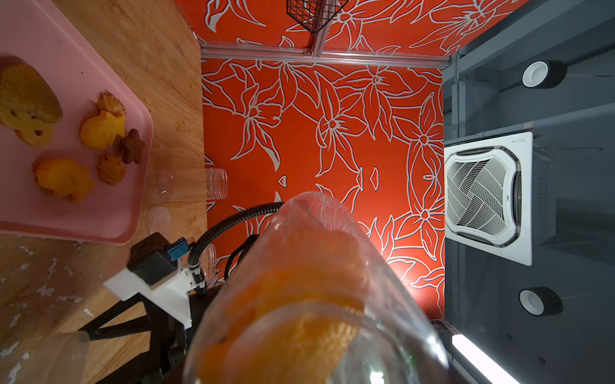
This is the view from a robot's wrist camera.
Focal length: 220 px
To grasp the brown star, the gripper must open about 36 mm.
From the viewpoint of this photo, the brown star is 329 mm away.
